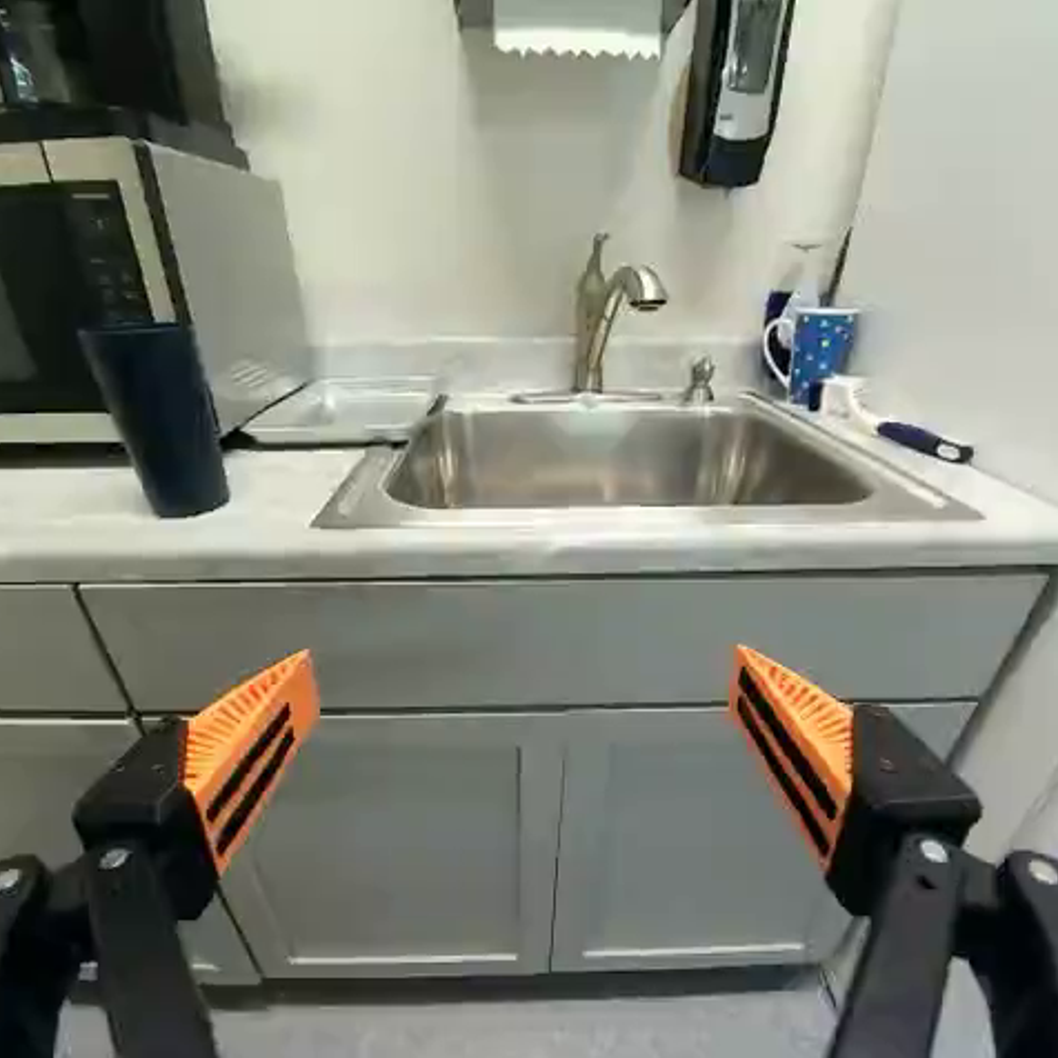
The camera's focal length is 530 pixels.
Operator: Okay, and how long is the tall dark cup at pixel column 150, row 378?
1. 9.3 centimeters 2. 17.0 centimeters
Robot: 2
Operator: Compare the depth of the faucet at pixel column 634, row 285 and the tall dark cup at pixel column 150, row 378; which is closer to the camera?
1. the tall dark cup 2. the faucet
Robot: 1
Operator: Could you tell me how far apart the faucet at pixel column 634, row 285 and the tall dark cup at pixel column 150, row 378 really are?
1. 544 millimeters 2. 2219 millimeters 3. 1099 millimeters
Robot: 1
